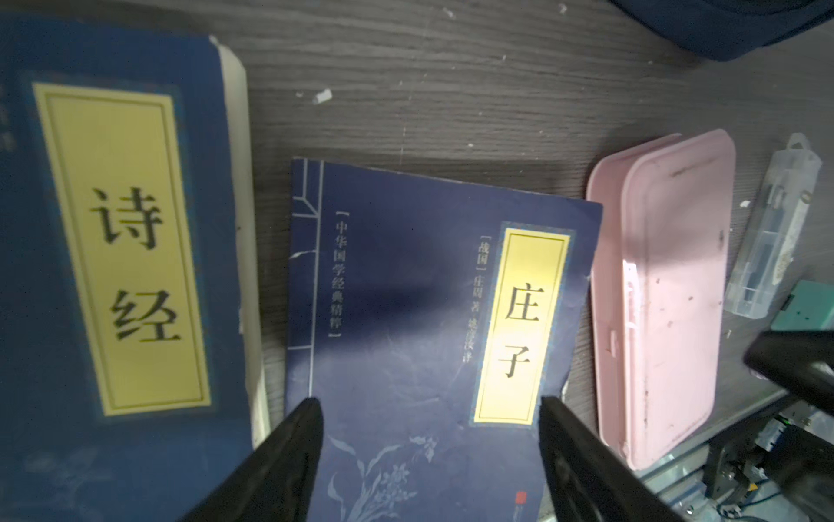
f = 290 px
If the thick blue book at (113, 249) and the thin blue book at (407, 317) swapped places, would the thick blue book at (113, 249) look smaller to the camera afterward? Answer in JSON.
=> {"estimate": "yes"}
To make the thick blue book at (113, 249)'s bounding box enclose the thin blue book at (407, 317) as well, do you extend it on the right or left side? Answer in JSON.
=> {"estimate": "right"}
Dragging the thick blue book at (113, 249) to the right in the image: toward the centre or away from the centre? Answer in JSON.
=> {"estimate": "toward the centre"}
